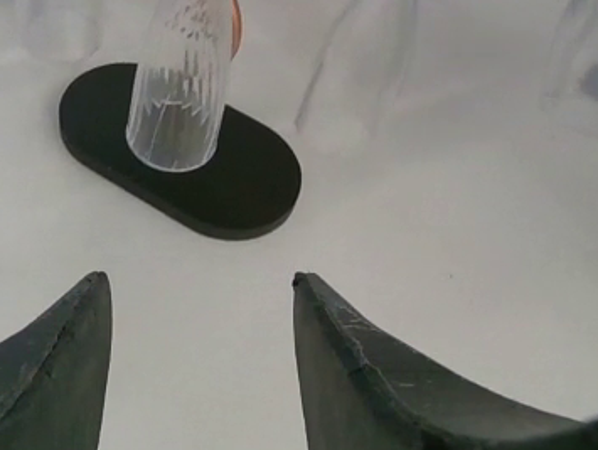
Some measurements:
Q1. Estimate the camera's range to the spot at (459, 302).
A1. 53.9 cm

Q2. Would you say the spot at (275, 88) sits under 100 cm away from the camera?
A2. Yep

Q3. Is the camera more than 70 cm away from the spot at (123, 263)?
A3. Nope

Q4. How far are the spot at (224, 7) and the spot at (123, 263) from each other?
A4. 23.7 cm

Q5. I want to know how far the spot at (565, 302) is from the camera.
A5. 56.5 cm

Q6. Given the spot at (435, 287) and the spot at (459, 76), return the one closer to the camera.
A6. The spot at (435, 287)

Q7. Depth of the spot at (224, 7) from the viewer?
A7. 31.2 cm

